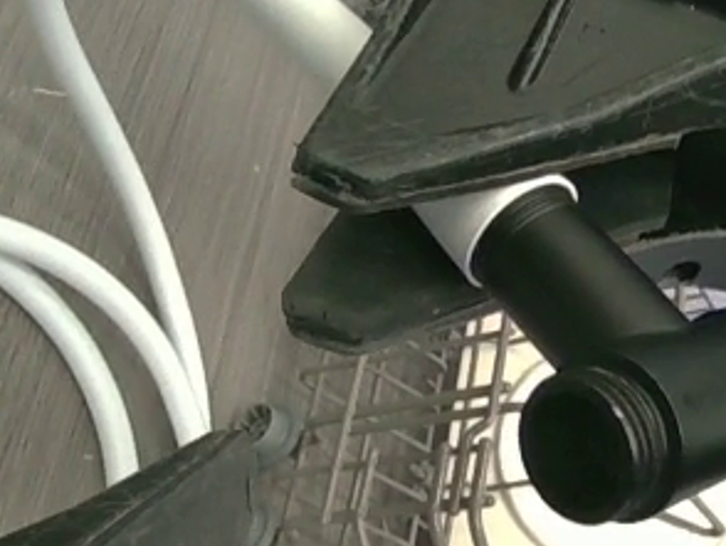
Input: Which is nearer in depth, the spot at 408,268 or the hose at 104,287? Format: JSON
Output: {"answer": "spot at 408,268"}
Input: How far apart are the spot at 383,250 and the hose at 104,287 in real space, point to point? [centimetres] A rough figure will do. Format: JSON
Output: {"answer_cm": 29}
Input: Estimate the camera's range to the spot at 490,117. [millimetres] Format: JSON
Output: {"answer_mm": 145}
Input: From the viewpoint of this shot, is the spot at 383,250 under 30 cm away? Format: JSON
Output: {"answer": true}
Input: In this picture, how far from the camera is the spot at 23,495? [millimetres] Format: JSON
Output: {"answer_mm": 408}
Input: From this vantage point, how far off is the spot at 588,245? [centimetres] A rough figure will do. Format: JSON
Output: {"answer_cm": 14}
